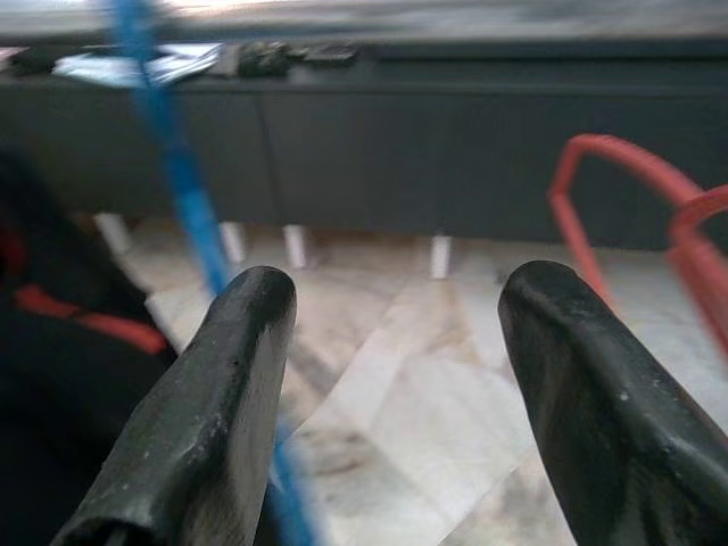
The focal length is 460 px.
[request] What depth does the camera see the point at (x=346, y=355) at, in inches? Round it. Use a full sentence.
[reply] The point at (x=346, y=355) has a depth from the camera of 40 inches.
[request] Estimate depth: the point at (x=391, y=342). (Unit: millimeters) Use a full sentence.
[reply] The estimated depth of the point at (x=391, y=342) from the camera is 1042 millimeters.
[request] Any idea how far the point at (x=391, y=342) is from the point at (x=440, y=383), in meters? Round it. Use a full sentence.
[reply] The vector from the point at (x=391, y=342) to the point at (x=440, y=383) has a length of 0.15 meters.
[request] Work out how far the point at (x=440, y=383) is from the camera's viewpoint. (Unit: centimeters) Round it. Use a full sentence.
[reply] Measured from the camera, the point at (x=440, y=383) is 95 centimeters away.
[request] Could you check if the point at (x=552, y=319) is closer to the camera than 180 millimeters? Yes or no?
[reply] yes
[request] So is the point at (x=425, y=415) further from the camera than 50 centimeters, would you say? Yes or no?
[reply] yes
